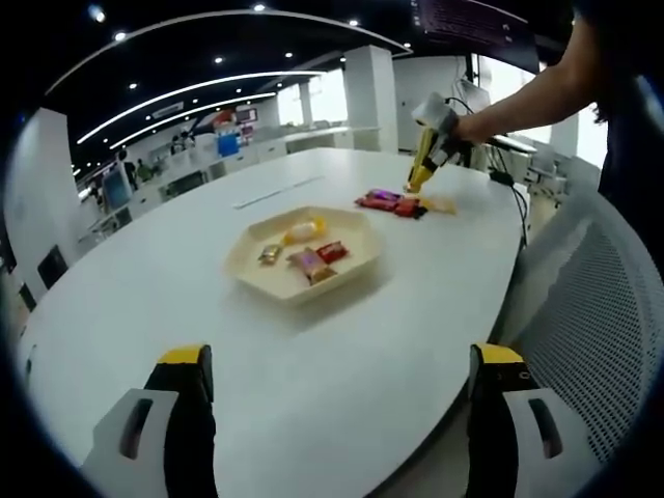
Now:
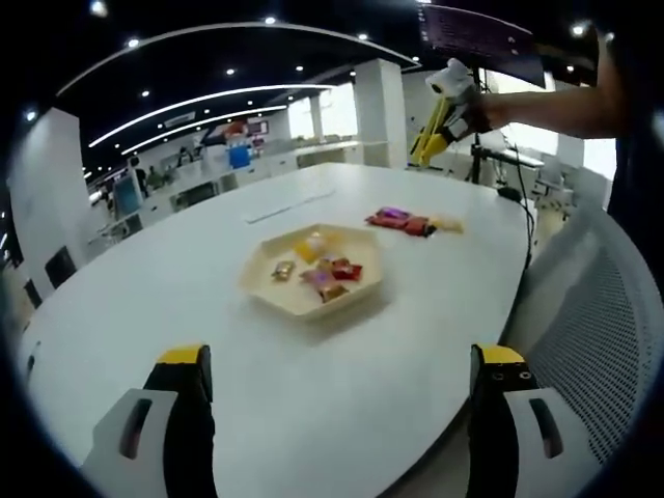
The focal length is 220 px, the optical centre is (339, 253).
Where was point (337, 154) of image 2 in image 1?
[327, 139]
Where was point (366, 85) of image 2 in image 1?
[357, 71]
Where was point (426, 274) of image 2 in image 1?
[418, 255]
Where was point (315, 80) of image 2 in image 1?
[305, 66]
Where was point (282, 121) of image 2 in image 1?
[271, 109]
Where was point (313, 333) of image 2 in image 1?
[303, 317]
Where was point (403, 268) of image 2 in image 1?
[393, 249]
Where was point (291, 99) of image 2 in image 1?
[279, 86]
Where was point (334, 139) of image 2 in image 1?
[324, 125]
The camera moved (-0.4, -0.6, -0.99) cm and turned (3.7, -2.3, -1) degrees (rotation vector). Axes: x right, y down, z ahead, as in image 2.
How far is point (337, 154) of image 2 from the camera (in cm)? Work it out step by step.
Match in image 1: (327, 139)
Lens distortion: too large to triangulate
Estimated depth ≈ 298.1 cm
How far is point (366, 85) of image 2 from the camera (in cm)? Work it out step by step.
Match in image 1: (357, 71)
Lens distortion: too large to triangulate
Estimated depth ≈ 353.9 cm
